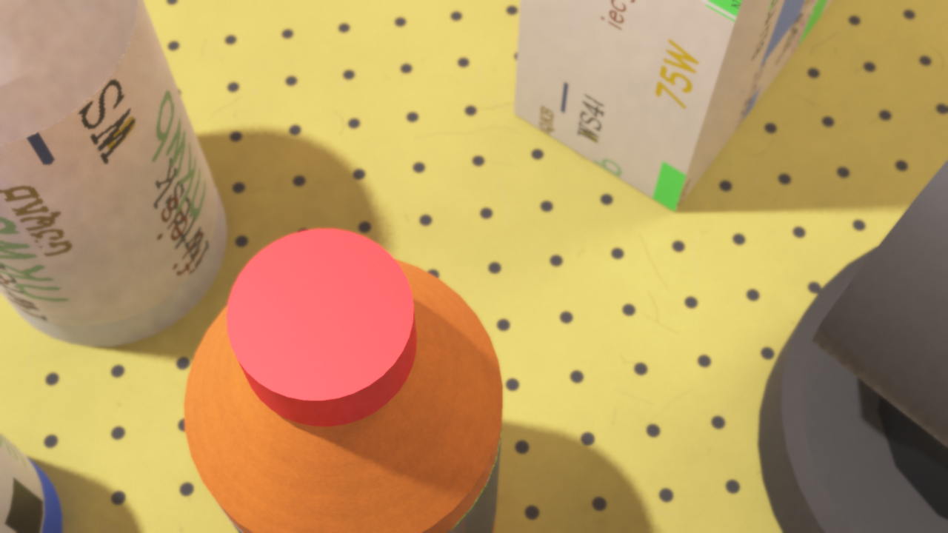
the spot at pixel column 140, row 376 or the bottle at column 346, row 396 in front: bottle at column 346, row 396
depth at the spot at pixel column 483, row 433 (cm): 22.5
the spot at pixel column 104, row 235 compared to the spot at pixel column 532, row 121, nearer: spot at pixel column 104, row 235
depth at the spot at pixel column 502, row 445 (cm): 32.3
est. distance the bottle at column 346, row 396 to the spot at pixel column 532, row 121 (cm): 18.8
depth of the spot at pixel column 129, row 143 (cm): 26.7
range to the spot at pixel column 552, row 25 (cm): 31.7
the spot at pixel column 140, row 376 / the spot at pixel column 502, row 445 distance (cm): 10.0
